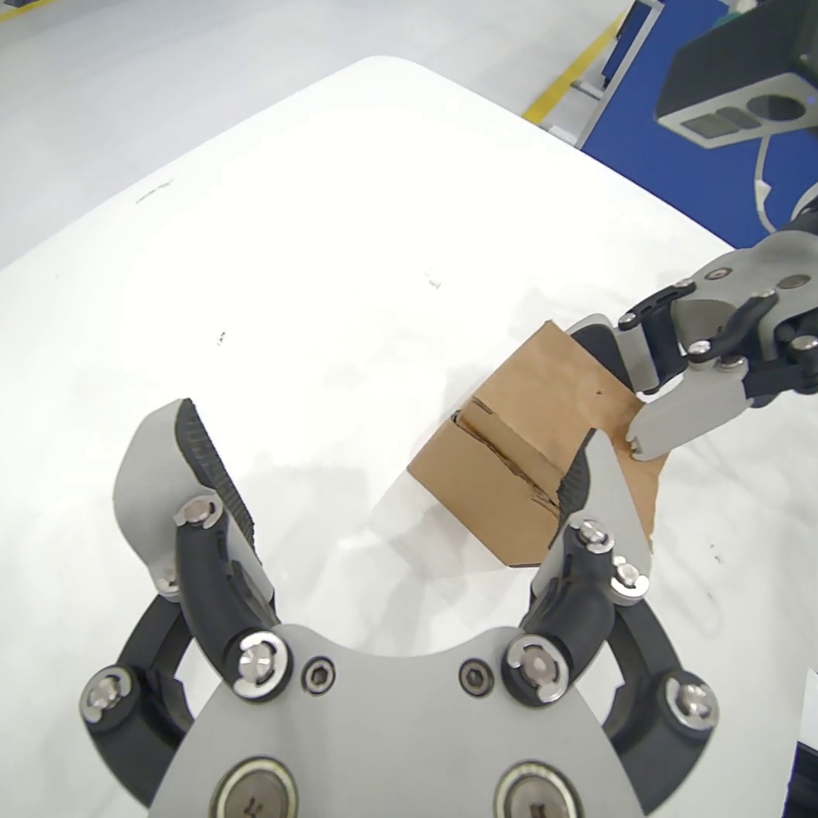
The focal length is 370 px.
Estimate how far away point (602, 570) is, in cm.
7.3
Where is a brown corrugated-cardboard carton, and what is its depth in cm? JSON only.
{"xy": [496, 464], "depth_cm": 16.3}
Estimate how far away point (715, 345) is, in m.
0.14
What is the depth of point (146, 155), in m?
1.18
